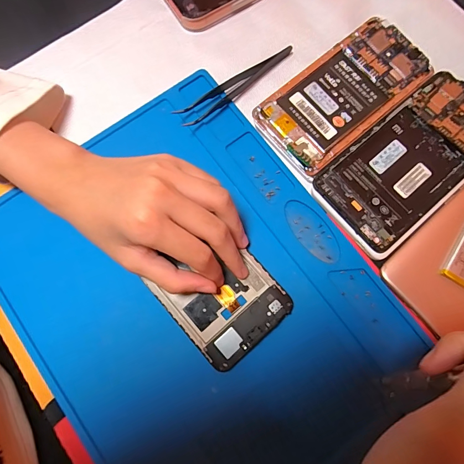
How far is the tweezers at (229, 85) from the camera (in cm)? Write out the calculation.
Opposite edges: (175, 113), (292, 45)
True span across the view: about 11.0 cm
Span in the image = sqrt((292 - 175)^2 + (113 - 45)^2) = 135 px
Focal length: about 330 px
Depth = focal length * true span / span in the image = 330 * 11.0 / 135 = 26.9 cm
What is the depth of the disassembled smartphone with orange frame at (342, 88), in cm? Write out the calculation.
Opposite edges: (276, 148), (407, 38)
True span across the view: about 13.8 cm
Span in the image = sqrt((407 - 276)^2 + (148 - 38)^2) = 171 px
Depth = focal length * true span / span in the image = 330 * 13.8 / 171 = 26.6 cm
